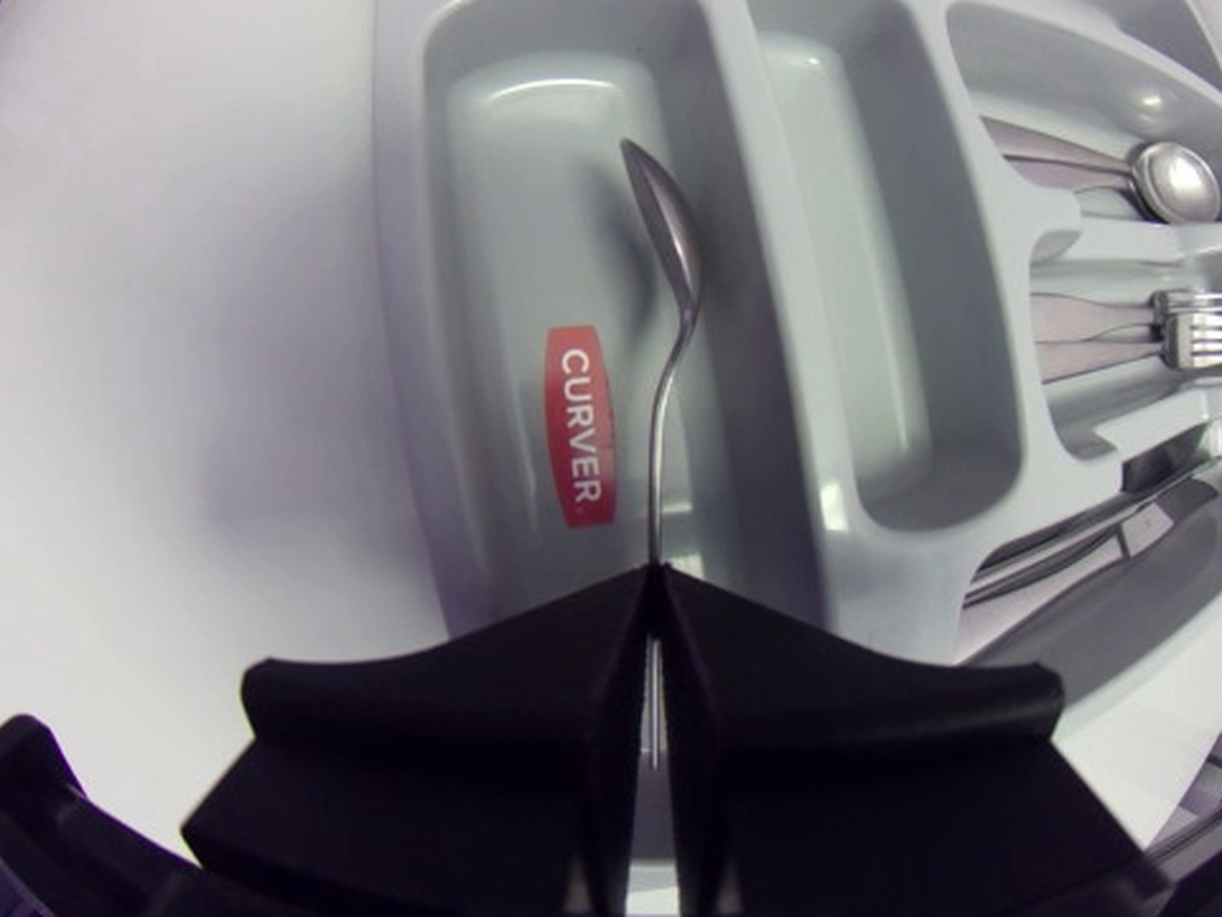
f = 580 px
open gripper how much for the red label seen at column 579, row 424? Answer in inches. 0.6 in
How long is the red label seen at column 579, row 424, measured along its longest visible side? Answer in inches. 1.7 in
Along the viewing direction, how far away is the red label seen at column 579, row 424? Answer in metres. 0.126 m
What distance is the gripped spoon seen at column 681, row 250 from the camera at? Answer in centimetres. 11.0 cm
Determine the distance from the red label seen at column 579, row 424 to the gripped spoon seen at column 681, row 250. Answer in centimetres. 4.3 cm
